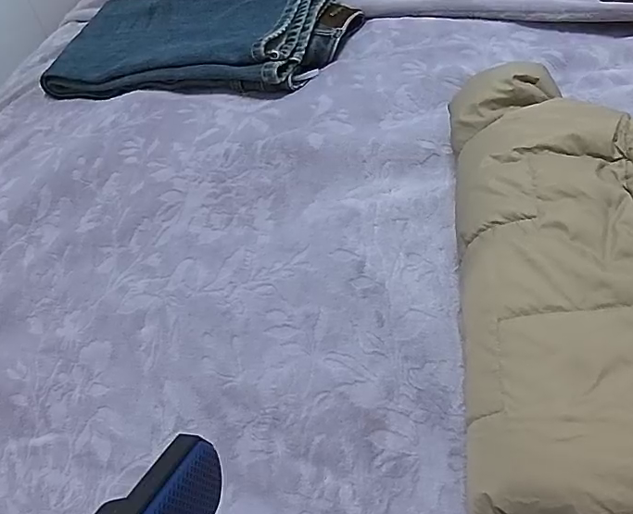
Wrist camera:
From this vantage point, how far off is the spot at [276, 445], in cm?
40.3
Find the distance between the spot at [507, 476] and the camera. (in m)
0.285
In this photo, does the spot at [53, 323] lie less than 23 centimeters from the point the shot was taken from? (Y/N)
N
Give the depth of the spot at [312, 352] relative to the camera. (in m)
0.437
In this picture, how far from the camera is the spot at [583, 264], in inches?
12.6
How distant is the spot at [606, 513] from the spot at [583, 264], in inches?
5.9
